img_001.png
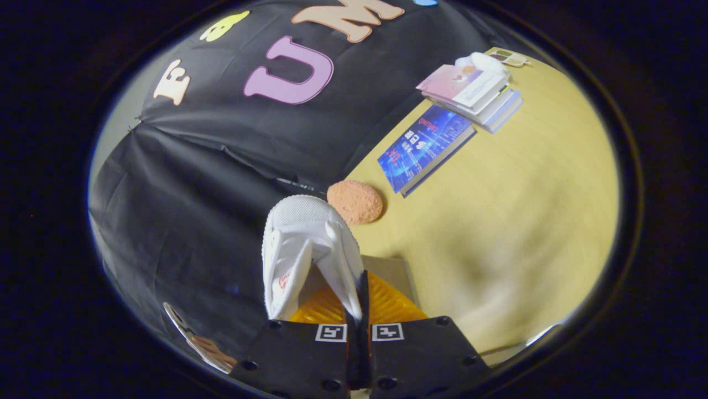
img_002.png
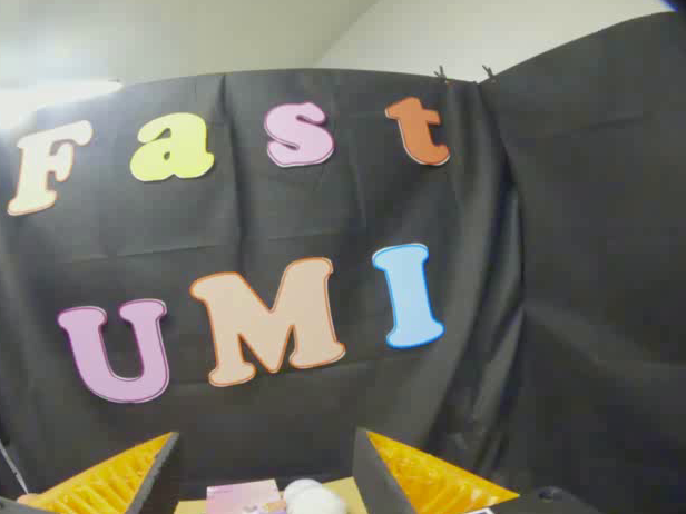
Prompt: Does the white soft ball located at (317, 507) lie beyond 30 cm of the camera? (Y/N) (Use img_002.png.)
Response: Y

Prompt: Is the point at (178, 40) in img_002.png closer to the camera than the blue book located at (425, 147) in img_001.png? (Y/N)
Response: N

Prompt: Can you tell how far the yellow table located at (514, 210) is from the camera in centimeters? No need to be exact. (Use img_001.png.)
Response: 23

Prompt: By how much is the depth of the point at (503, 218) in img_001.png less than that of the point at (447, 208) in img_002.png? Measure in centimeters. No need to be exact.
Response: 89

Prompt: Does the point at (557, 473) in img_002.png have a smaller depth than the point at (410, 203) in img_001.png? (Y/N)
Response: N

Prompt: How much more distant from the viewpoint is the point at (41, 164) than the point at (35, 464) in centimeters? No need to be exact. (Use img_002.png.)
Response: 21

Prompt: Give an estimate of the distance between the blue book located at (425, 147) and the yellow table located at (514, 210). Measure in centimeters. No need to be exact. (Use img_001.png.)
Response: 27

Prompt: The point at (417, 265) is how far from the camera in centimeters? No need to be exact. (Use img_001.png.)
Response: 35

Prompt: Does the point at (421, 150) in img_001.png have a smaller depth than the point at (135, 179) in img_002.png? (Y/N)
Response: Y

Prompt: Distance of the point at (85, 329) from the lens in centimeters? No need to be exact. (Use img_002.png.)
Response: 76

